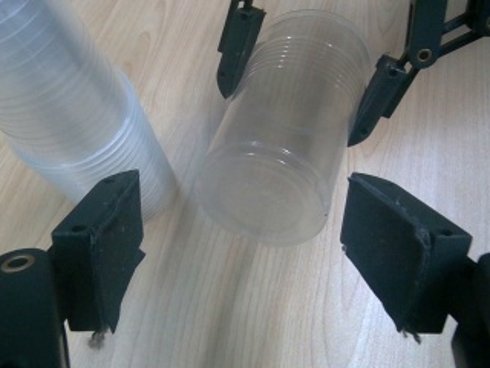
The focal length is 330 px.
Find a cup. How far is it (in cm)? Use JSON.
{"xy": [270, 167], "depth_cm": 11.1}
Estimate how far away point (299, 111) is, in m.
0.123
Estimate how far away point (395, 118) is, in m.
0.251
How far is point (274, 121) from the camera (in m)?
0.117
